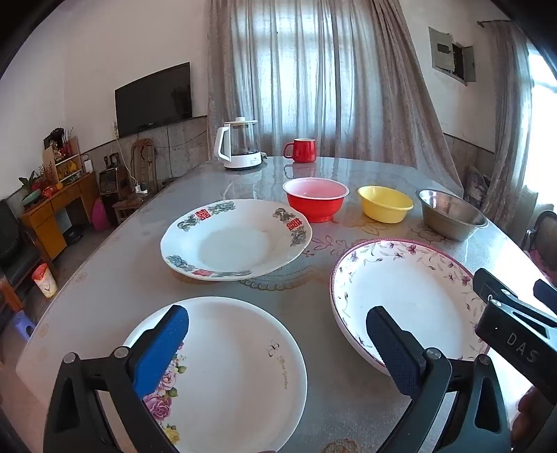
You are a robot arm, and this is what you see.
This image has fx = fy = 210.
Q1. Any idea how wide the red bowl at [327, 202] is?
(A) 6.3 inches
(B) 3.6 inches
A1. B

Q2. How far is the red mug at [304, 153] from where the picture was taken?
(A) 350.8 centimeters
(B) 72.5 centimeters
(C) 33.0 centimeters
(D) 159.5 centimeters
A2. B

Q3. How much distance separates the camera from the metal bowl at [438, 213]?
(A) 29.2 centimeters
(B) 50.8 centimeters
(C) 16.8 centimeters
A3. A

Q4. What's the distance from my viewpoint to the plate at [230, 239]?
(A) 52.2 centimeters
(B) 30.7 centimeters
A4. B

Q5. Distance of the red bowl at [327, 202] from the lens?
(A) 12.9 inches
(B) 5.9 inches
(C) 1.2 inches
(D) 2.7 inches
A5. A

